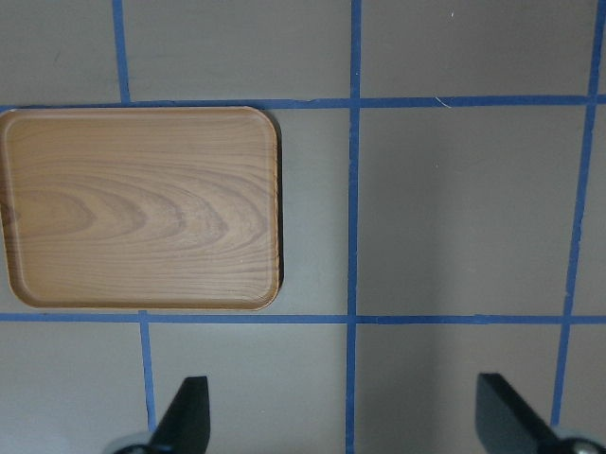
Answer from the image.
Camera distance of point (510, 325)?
Approximately 50.0 cm
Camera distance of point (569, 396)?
Approximately 51.4 cm
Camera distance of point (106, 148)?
Approximately 47.4 cm
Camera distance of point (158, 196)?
Approximately 48.2 cm
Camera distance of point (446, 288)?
Approximately 49.3 cm
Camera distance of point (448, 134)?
Approximately 46.0 cm
